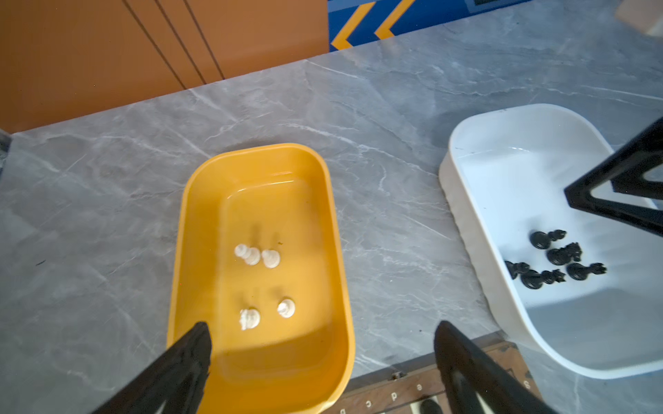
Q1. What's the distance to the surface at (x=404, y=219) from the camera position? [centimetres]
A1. roughly 30.0 cm

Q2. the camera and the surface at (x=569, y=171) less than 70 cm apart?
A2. yes

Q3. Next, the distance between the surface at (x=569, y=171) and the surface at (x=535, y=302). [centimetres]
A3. roughly 15.7 cm

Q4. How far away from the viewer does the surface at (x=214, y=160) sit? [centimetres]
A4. roughly 27.2 cm

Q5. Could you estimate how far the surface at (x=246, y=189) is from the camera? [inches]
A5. roughly 12.7 in

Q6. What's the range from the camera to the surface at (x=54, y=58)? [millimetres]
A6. roughly 341 mm

